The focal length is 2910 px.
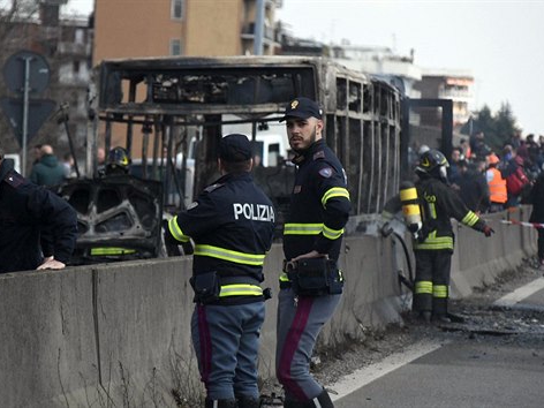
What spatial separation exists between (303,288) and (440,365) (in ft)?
28.7

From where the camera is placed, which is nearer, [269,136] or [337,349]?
[337,349]

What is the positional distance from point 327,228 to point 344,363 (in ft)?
27.6

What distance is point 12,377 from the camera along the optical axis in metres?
14.0

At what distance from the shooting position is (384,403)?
19.9 m

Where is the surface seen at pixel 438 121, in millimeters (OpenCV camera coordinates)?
(2637, -1305, 46102)

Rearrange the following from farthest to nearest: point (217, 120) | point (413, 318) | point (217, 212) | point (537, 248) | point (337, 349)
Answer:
point (537, 248) → point (217, 120) → point (413, 318) → point (337, 349) → point (217, 212)

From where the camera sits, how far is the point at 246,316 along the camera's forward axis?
14862 mm

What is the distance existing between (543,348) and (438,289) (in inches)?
166

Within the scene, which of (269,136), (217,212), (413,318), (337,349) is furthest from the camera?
(269,136)

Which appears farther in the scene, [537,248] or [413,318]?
[537,248]

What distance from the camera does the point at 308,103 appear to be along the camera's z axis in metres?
15.6

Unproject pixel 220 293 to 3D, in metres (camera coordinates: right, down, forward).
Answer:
(-0.26, 0.45, 14.73)

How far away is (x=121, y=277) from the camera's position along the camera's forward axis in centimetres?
1694

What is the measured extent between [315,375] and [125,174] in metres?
9.56

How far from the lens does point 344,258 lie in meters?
26.4

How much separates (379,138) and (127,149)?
564 centimetres

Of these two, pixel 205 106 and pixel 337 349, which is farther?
pixel 205 106

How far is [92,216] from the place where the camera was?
31.3m

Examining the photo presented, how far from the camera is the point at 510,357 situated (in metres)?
25.7

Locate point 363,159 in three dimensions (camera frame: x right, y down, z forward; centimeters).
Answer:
(120, -58, 3825)

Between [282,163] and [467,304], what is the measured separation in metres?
5.90

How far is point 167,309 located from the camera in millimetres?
18437
